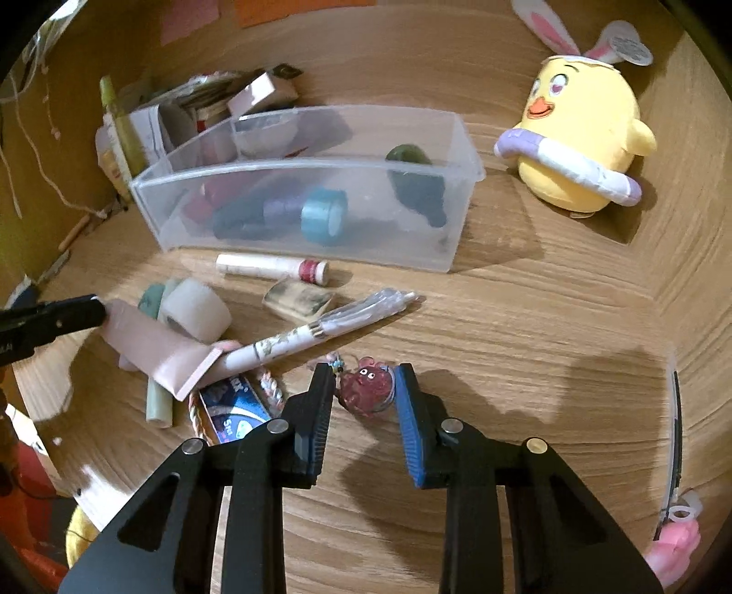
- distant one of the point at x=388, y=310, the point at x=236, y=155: The point at x=236, y=155.
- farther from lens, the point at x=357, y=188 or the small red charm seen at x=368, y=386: The point at x=357, y=188.
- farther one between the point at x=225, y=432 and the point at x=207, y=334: The point at x=207, y=334.
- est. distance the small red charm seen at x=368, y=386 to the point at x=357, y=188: 10.2 cm.
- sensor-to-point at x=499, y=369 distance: 13.5 cm.
